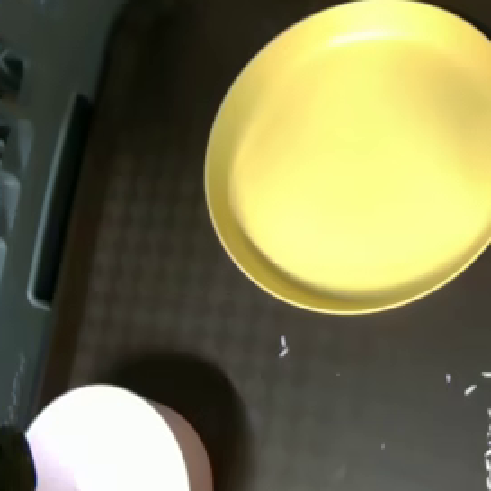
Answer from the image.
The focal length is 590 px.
**Question:** Find the true width of the yellow plate. I need it in cm. Roughly is fine. Just the number.
**Answer:** 19

**Question:** What's the camera depth reading for the yellow plate, in cm? Roughly is fine. Just the number.
**Answer:** 34

